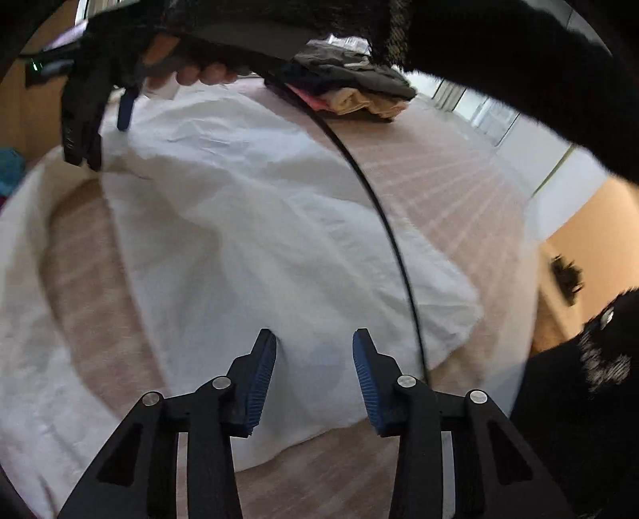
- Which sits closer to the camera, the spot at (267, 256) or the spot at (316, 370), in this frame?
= spot at (316, 370)
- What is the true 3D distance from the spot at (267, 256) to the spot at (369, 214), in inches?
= 4.4
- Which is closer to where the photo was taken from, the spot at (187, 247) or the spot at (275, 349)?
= spot at (275, 349)
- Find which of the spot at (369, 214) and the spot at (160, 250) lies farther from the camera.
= spot at (369, 214)
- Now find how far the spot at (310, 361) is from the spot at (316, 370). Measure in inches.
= 0.3
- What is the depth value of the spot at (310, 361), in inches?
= 5.3
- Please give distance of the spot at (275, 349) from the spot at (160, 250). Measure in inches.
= 4.1
